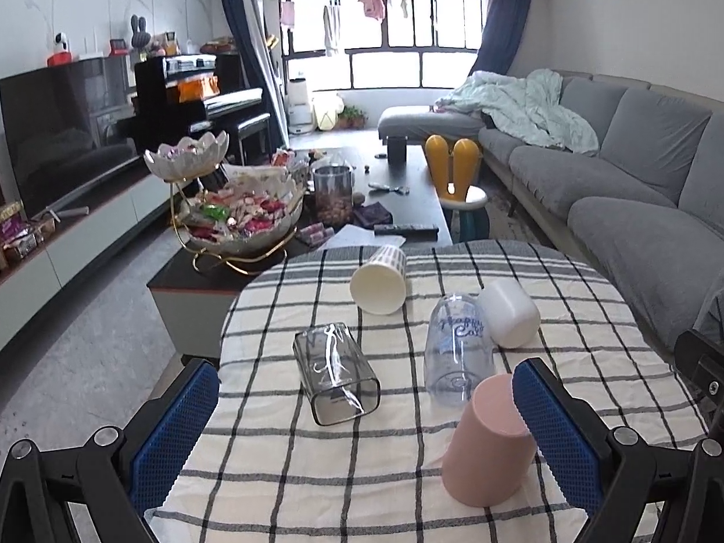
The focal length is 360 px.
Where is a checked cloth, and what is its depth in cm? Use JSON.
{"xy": [287, 517], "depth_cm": 24.1}
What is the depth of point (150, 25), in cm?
194.9
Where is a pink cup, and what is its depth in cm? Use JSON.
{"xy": [490, 451], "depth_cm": 20.8}
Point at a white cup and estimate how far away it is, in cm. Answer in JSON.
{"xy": [509, 312], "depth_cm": 38.9}
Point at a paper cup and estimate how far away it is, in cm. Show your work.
Pixel: (377, 286)
Opposite edges: (351, 280), (405, 280)
Size in pixels = 405 - 351 = 54 px
Physical size: about 7.0 cm
Distance from the camera = focal length * physical size / size in pixels = 360 * 7.0 / 54 = 46.7 cm
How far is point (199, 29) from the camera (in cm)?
265.4
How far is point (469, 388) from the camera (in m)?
0.321
